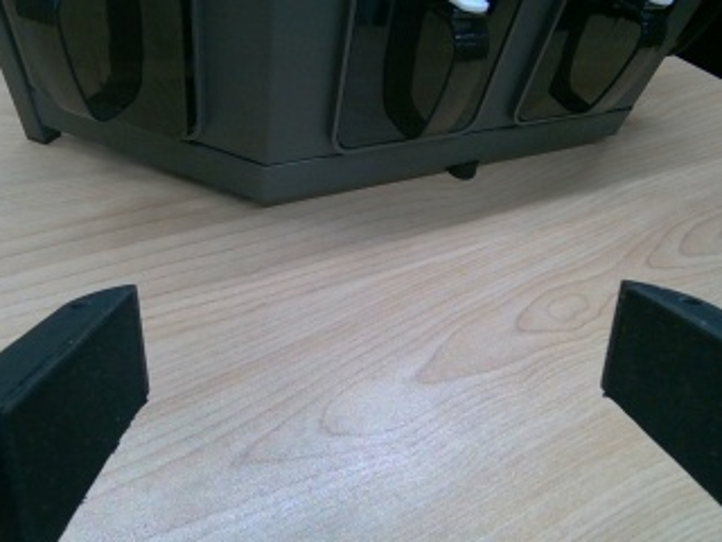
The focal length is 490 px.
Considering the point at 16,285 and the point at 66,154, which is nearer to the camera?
the point at 16,285

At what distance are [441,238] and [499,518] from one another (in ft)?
0.475

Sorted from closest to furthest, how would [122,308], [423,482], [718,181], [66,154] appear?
[122,308]
[423,482]
[66,154]
[718,181]

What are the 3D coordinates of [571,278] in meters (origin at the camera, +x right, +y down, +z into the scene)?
(0.111, 0.004, 0.269)

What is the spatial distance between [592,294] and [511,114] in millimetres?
114

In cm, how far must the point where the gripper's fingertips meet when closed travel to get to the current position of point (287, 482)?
8.7

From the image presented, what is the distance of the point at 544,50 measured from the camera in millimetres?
267

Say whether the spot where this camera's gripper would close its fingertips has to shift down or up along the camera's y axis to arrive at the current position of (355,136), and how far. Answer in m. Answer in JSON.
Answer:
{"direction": "up", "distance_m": 0.074}

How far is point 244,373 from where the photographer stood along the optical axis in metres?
0.192

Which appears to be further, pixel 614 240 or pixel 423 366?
pixel 614 240

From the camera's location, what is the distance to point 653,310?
88mm

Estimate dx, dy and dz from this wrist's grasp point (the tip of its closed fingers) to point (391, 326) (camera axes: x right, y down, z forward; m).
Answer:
(0.013, 0.017, 0.110)

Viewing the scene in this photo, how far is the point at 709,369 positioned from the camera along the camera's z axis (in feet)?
0.256

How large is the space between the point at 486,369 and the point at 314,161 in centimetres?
12.7

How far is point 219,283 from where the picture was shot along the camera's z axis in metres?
0.222

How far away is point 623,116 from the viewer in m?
0.359

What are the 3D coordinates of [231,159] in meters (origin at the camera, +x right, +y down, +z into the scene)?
(-0.063, -0.055, 0.235)

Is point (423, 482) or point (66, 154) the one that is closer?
point (423, 482)

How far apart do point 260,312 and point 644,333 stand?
0.514 feet

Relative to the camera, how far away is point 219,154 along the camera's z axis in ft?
0.769

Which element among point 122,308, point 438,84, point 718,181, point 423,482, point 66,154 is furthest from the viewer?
point 718,181

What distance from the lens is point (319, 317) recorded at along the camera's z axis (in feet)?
0.719

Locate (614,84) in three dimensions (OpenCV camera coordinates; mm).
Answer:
(137, -101, 276)

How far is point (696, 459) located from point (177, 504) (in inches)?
5.56

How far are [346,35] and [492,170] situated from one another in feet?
0.535

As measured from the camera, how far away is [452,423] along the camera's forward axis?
19.5 cm

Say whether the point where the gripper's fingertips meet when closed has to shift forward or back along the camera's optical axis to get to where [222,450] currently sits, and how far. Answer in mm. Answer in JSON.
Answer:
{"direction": "forward", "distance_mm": 55}
